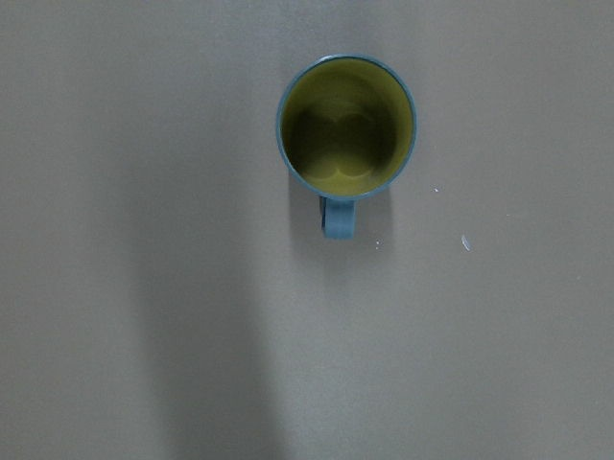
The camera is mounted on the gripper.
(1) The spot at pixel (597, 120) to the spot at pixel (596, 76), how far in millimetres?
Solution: Roughly 35 mm.
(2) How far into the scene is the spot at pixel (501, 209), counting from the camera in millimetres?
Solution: Roughly 357 mm.
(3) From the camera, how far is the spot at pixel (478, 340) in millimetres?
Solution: Roughly 363 mm.
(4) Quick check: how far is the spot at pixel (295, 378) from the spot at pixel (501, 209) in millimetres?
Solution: Roughly 216 mm.
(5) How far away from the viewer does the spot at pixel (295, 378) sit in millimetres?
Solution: Roughly 364 mm.
